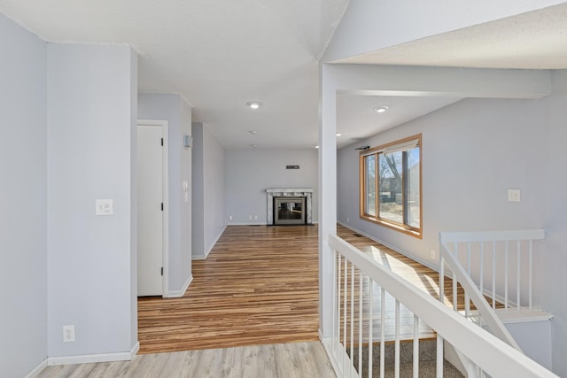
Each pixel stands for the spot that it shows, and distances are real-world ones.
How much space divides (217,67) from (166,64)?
426mm

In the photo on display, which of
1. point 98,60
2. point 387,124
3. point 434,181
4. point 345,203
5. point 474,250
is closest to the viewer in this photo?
point 98,60

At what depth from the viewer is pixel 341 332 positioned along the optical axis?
237cm

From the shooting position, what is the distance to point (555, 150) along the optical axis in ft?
7.53

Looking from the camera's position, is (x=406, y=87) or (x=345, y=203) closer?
(x=406, y=87)

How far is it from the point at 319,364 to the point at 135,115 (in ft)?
7.56

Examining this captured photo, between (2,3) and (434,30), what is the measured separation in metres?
2.35

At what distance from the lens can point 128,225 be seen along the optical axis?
1900 millimetres

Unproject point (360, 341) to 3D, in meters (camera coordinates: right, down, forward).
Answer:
(0.44, 0.87, 1.47)

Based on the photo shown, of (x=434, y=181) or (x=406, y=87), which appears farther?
(x=434, y=181)

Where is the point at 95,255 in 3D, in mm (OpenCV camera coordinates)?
(-1363, 481, 1871)

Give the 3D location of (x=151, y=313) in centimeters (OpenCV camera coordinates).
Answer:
(-130, 123, 255)

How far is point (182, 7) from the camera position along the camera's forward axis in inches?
60.3

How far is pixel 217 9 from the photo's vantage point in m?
1.54

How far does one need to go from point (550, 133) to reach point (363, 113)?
1.98 metres

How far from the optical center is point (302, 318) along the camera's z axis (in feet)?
8.05

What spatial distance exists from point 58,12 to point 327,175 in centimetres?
202

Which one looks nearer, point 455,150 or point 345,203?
point 455,150

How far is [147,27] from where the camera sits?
5.61 feet

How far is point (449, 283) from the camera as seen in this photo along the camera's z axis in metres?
3.23

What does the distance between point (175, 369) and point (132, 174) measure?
1.43 m

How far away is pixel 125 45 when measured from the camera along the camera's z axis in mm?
1903

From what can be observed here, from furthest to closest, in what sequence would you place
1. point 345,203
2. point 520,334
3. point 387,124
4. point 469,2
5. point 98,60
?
point 345,203 > point 387,124 > point 520,334 > point 98,60 > point 469,2
